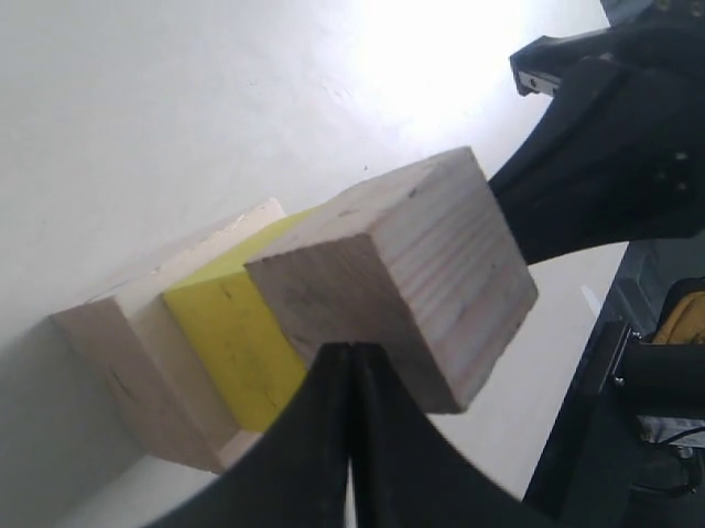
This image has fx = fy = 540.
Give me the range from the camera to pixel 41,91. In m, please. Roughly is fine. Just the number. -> 0.26
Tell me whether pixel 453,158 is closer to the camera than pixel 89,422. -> Yes.
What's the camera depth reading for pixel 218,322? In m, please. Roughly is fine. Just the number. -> 0.18
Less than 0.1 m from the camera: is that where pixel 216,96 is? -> No.
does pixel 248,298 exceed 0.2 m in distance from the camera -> No.
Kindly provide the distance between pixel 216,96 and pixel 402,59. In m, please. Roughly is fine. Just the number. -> 0.18
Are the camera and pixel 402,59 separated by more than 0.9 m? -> No.
